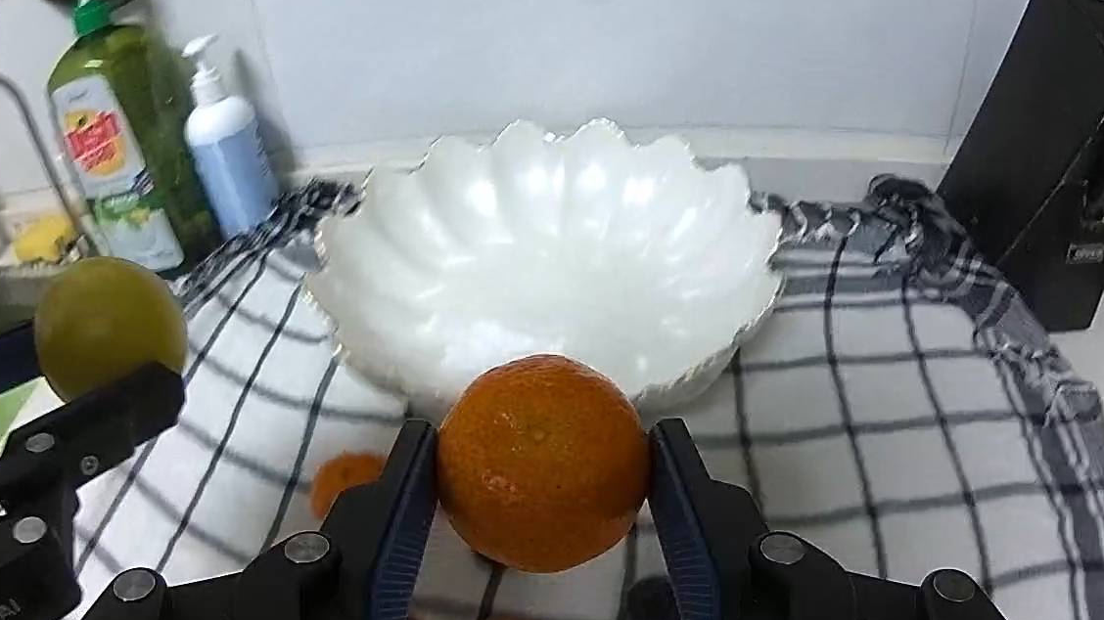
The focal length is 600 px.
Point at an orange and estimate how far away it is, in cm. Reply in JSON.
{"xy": [541, 457], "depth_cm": 10.4}
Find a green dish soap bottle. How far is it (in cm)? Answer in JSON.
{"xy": [117, 91], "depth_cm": 36.0}
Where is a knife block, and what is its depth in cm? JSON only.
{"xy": [1020, 184], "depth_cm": 32.3}
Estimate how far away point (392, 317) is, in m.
0.378
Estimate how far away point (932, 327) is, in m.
0.351
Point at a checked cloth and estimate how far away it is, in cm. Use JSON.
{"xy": [900, 418], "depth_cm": 29.8}
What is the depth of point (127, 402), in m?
0.117
